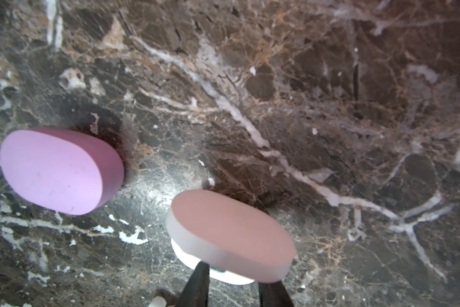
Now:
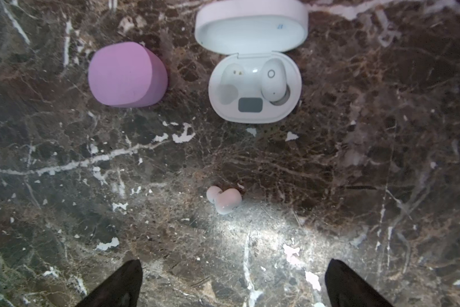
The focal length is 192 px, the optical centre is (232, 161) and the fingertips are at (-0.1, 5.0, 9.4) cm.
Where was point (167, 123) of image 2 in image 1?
[115, 218]
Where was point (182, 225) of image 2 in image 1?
out of view
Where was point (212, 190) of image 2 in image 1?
[157, 301]
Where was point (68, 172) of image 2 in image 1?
out of view
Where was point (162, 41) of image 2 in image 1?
[124, 127]
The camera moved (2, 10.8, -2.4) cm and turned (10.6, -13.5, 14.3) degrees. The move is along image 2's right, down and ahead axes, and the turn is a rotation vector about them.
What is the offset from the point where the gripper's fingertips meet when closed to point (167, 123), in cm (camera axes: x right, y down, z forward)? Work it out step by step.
In image 1: (115, 218)
Lens distortion: small
Corrected for the turn = (115, 218) rotated by (-10.6, 13.5, -14.3) degrees = (184, 273)
Shift in y = 273 − 123 = 150 px
Pixels from centre = 273 − 161 = 112 px
Depth = (focal length × move down − pixels from centre × move ahead) / shift = (192 × 10.8 − 112 × (-2.4)) / 150 = (2073.6 − (-268.8)) / 150 = 2342.4 / 150 = 15.6 cm
Right of the camera ≈ -5.3 cm
Down from the camera ≈ -2.9 cm
Offset = (right, down, depth) − fingertips = (-5.3, -2.9, 15.6) − (-0.1, 5.0, 9.4) = (-5.2, -7.9, 6.2) cm
Would closing now pinch that exact spot? no
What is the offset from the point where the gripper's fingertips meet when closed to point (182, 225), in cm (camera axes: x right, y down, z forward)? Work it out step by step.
In image 1: out of view, so can't triangulate
Estimated depth ≈ 16.8 cm
Right of the camera ≈ -4.3 cm
Down from the camera ≈ 5.2 cm
Offset = (right, down, depth) − fingertips = (-4.3, 5.2, 16.8) − (-0.1, 5.0, 9.4) = (-4.2, 0.2, 7.4) cm
Would closing now pinch that exact spot? no
